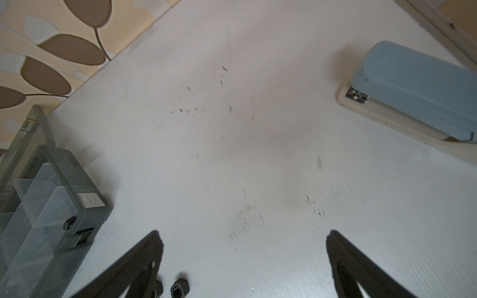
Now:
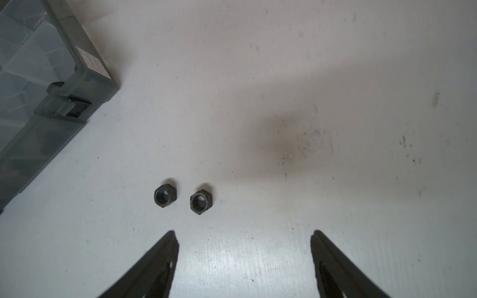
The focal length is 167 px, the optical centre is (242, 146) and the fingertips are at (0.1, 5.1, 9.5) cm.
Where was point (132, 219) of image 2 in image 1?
out of view
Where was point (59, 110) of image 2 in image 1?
[71, 244]
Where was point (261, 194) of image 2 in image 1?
[222, 270]
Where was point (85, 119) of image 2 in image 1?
[91, 239]
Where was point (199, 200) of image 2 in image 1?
[179, 289]
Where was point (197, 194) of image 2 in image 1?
[175, 285]
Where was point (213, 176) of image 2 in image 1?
[185, 264]
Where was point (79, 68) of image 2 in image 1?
[80, 211]
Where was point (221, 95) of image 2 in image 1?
[181, 196]
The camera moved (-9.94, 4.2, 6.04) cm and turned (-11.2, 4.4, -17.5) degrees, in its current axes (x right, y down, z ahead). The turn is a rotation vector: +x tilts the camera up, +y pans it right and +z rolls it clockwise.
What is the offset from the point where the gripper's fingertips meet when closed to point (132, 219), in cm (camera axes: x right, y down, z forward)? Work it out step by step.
Match in image 1: out of view, so can't triangulate
Depth by eye ≈ 20.1 cm
Right of the camera ≈ -13.3 cm
Down from the camera ≈ 8.2 cm
From the fingertips = (right, down, depth) − fingertips = (-13.3, 8.2, 20.1) − (0.1, 5.1, 9.5) = (-13.4, 3.1, 10.6) cm
Between the fingers? no
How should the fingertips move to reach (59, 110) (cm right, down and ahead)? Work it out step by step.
Match in image 1: (71, 244)
Lens distortion: small, but non-square pixels can throw off triangulation
Depth by eye ≈ 19.5 cm
Right of the camera ≈ -21.4 cm
Down from the camera ≈ -3.9 cm
From the fingertips = (right, down, depth) − fingertips = (-21.4, -3.9, 19.5) − (0.1, 5.1, 9.5) = (-21.5, -9.0, 10.0) cm
Between the fingers? no
